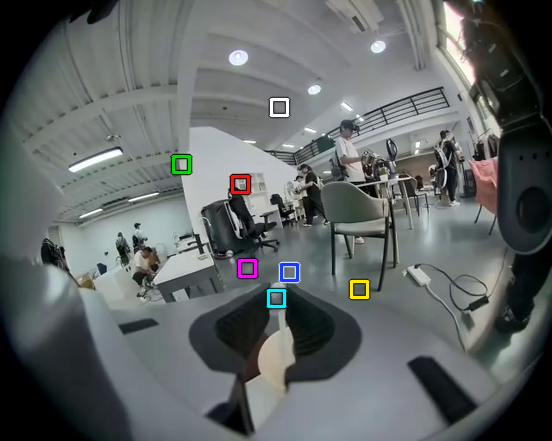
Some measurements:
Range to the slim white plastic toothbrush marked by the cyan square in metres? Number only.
0.10
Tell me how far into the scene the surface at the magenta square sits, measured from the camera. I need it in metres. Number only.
1.69
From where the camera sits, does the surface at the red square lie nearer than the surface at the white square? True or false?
True.
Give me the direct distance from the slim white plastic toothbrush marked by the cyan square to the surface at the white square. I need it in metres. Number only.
8.30
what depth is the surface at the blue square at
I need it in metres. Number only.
1.38
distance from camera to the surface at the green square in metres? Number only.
2.22
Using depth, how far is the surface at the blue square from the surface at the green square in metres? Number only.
2.94
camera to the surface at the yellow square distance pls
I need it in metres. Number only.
0.81
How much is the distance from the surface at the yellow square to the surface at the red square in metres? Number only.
3.67
